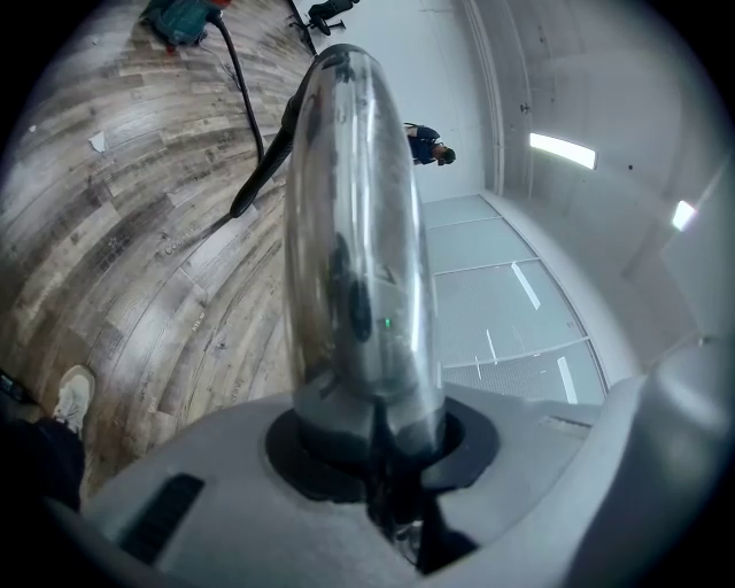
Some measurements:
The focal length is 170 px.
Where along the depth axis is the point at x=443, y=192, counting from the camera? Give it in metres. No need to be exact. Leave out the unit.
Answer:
3.2
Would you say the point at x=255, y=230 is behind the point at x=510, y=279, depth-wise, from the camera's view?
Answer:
No
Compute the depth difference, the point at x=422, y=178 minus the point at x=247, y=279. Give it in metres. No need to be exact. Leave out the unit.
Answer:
2.3
